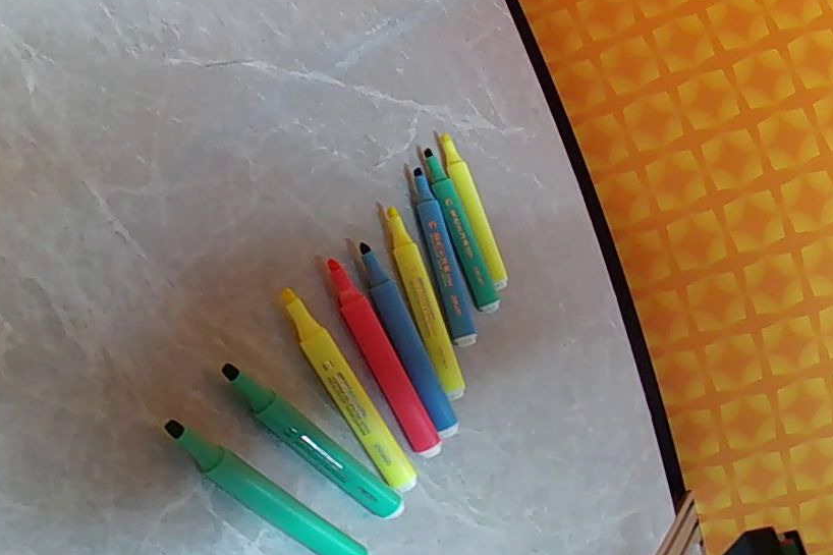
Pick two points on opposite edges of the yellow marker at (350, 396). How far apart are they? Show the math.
Actual span ≈ 12.3 cm
Edge pixels: (283, 290), (408, 489)
Apparent span = √((408 − 283)² + (489 − 290)²) = 235 px
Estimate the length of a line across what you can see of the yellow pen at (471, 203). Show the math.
Actual span ≈ 12.1 cm
Edge pixels: (443, 135), (505, 285)
Apparent span = √((505 − 443)² + (285 − 135)²) = 162 px
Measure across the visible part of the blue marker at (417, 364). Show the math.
Actual span ≈ 12.3 cm
Edge pixels: (360, 243), (451, 435)
Apparent span = √((451 − 360)² + (435 − 243)²) = 212 px
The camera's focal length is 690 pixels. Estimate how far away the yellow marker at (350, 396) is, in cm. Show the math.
Depth = focal length × actual span / apparent span = 690 × 12.3 / 235 = 36.1 cm
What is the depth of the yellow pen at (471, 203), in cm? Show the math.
Depth = focal length × actual span / apparent span = 690 × 12.1 / 162 = 51.5 cm
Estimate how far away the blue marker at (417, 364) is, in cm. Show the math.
Depth = focal length × actual span / apparent span = 690 × 12.3 / 212 = 40.0 cm
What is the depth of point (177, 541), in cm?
25.4
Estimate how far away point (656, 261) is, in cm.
77.7
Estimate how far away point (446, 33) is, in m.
0.583
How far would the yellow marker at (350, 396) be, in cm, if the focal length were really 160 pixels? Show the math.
Depth = focal length × actual span / apparent span = 160 × 12.3 / 235 = 8.4 cm
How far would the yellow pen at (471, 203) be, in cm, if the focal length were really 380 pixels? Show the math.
Depth = focal length × actual span / apparent span = 380 × 12.1 / 162 = 28.4 cm
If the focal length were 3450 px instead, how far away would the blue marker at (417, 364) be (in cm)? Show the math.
Depth = focal length × actual span / apparent span = 3450 × 12.3 / 212 = 200.2 cm
